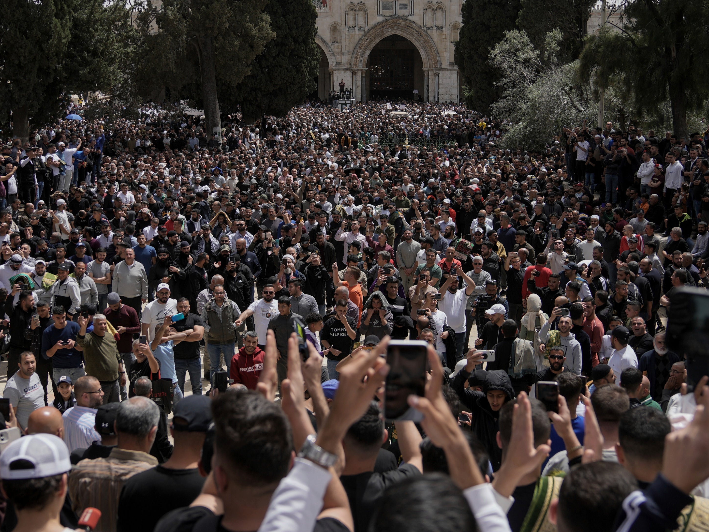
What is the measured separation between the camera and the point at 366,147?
32.5m

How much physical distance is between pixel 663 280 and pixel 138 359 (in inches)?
266

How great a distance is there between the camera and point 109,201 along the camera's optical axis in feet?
58.1

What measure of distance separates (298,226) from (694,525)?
11402mm

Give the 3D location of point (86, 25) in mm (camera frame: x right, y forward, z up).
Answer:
(-8260, 26508, 7440)

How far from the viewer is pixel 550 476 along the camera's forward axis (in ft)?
11.2

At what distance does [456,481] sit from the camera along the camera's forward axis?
84.2 inches

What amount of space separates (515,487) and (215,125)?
3177 cm

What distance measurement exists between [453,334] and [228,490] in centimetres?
734

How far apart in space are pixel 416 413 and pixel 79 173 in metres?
21.0

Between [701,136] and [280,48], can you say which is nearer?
[701,136]

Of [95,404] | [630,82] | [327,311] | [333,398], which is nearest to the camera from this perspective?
[333,398]

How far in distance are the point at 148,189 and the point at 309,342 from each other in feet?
57.9

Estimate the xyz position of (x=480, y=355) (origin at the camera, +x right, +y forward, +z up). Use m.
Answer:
(1.03, 6.82, -0.73)

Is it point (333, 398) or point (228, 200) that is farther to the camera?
point (228, 200)

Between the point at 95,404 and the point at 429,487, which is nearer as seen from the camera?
the point at 429,487

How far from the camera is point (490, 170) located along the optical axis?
22748mm

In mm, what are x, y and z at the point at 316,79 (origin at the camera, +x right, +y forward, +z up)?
(-2312, 51973, 11499)

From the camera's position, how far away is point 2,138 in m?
26.3

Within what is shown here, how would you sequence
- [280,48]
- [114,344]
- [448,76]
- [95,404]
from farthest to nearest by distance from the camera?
[448,76]
[280,48]
[114,344]
[95,404]

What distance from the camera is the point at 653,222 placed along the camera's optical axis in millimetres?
15603

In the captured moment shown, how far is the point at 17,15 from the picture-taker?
2427cm

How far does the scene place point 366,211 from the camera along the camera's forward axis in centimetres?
1655
